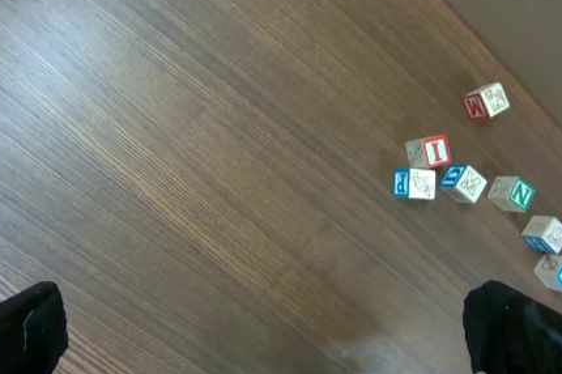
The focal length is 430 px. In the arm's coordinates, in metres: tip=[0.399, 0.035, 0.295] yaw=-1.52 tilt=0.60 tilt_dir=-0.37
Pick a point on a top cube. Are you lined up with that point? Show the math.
Top cube: at (485, 101)
Going straight down, the gripper lands at: (181, 217)
Error right in the image: about 0.317 m
Error up in the image: about 0.125 m
Image right, in the arm's axes = (cos(yaw), sin(yaw)) = (cos(-1.52), sin(-1.52)) = (0.051, -0.999)
Image up, in the arm's axes = (-sin(yaw), cos(yaw)) = (0.999, 0.051)
Move = error right * image right + error up * image up = 0.317 * (0.051, -0.999) + 0.125 * (0.999, 0.051) = (0.141, -0.310) m
New position = tip + move = (0.399, 0.035) + (0.141, -0.310) = (0.540, -0.275) m
Length of the move = sqrt(0.141^2 + (-0.310)^2) = 0.341 m
Lined up (within 0.02 m)? 0.341 >= 0.02, so no
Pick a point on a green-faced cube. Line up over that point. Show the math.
Green-faced cube: at (511, 194)
Going straight down, the gripper lands at: (181, 217)
Error right in the image: about 0.350 m
Error up in the image: about 0.025 m
Image right, in the arm's axes = (cos(yaw), sin(yaw)) = (cos(-1.52), sin(-1.52)) = (0.051, -0.999)
Image up, in the arm's axes = (-sin(yaw), cos(yaw)) = (0.999, 0.051)
Move = error right * image right + error up * image up = 0.350 * (0.051, -0.999) + 0.025 * (0.999, 0.051) = (0.043, -0.348) m
New position = tip + move = (0.399, 0.035) + (0.043, -0.348) = (0.442, -0.313) m
Length of the move = sqrt(0.043^2 + (-0.348)^2) = 0.351 m
Lined up to begin with (within 0.02 m)? 0.351 >= 0.02, so no
